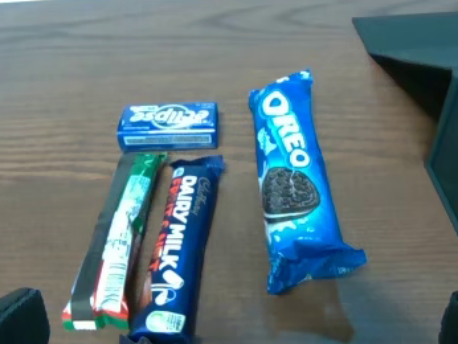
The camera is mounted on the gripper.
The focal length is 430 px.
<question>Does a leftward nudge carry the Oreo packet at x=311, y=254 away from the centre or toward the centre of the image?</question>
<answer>Toward the centre</answer>
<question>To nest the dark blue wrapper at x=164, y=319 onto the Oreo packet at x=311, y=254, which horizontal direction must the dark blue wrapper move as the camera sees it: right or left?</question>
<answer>Right</answer>
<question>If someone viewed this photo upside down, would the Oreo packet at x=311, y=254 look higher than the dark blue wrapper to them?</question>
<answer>No</answer>
